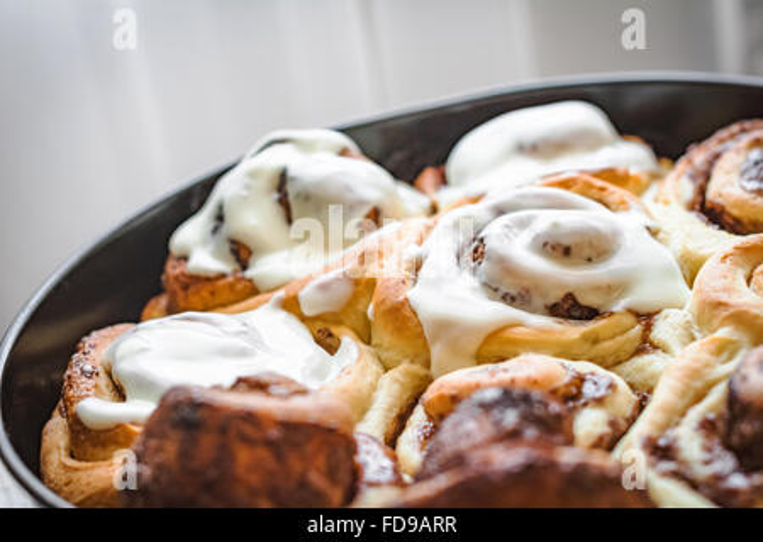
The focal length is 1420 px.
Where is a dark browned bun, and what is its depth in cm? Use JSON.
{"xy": [514, 459], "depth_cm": 27.9}
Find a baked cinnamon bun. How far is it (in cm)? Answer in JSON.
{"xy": [187, 359], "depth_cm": 34.8}
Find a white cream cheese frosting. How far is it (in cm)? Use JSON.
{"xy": [209, 358], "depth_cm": 34.9}
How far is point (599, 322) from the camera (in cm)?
34.3
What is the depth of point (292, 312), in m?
0.380
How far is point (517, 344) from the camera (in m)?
0.340
